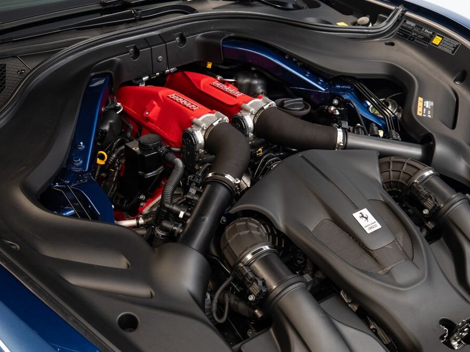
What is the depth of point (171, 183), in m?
1.698
